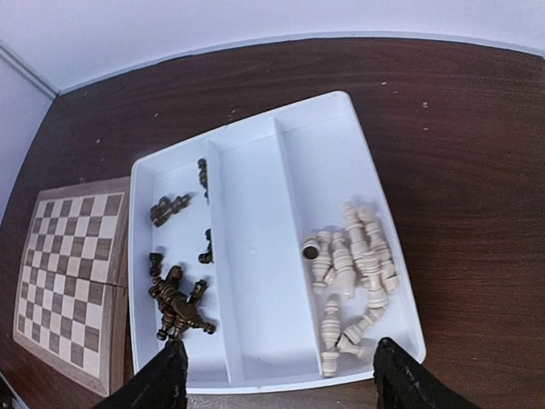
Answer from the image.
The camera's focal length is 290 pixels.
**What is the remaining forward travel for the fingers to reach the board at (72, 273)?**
193mm

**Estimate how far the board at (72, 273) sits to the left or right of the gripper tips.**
left 283mm

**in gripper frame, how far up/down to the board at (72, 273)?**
down 132mm

